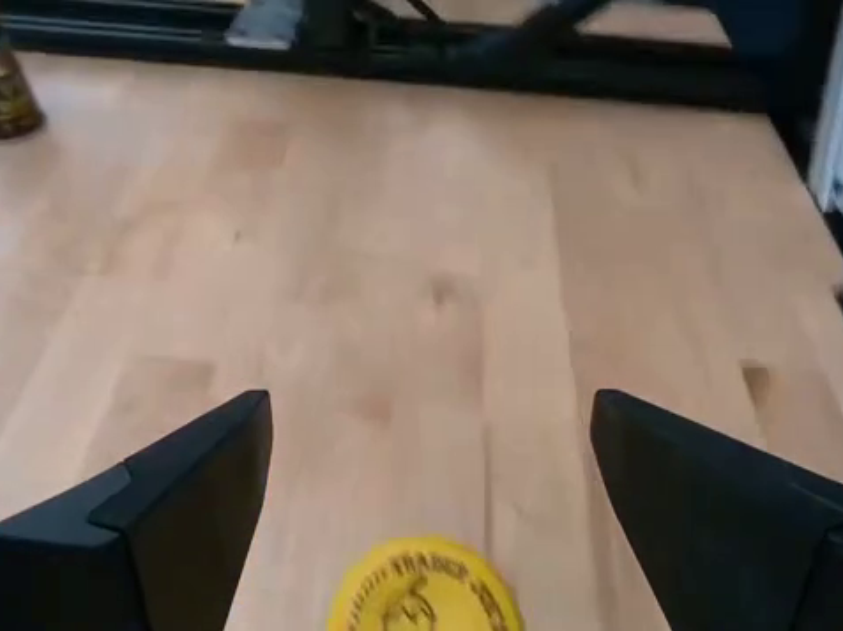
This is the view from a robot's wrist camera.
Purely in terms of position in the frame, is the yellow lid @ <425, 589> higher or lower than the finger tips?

Lower.

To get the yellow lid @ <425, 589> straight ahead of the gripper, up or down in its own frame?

Down.

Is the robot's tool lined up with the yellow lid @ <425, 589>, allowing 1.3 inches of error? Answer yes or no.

No.

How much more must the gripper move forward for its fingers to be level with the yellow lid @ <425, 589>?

About 0.4 inches.

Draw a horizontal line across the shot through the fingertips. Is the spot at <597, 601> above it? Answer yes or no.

No.

